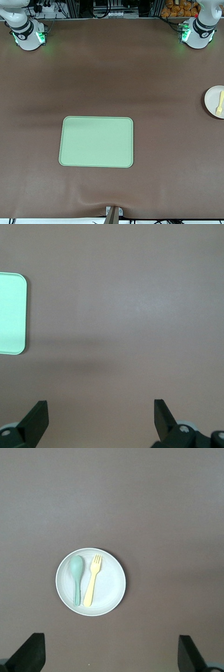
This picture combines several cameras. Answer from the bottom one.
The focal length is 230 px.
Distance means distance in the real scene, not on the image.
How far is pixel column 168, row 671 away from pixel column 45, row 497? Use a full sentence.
Between pixel column 168, row 671 and pixel column 45, row 497, the distance is 63.2 cm.
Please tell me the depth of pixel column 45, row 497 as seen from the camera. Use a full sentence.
The image puts pixel column 45, row 497 at a depth of 63.9 cm.
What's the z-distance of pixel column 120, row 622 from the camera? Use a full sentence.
The camera sees pixel column 120, row 622 at a depth of 67.3 cm.
